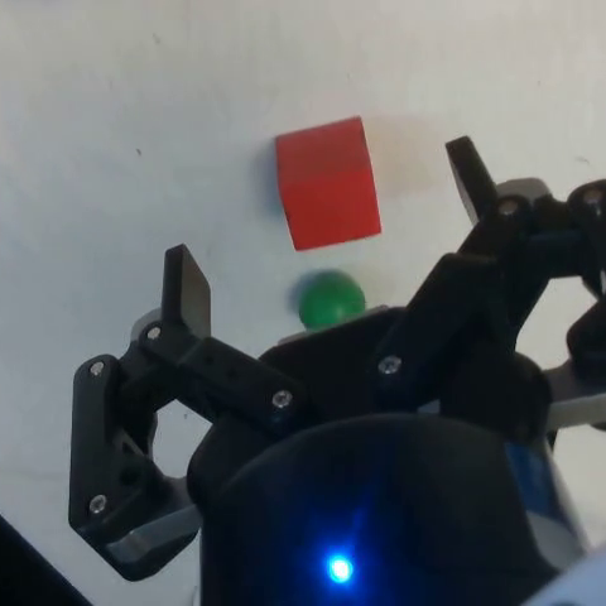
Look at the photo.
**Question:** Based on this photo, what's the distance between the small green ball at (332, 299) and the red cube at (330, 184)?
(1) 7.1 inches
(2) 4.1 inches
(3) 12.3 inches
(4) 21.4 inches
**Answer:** 2

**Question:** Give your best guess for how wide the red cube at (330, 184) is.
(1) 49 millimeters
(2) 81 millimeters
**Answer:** 1

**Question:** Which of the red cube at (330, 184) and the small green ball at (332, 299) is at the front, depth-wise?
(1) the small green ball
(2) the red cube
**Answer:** 2

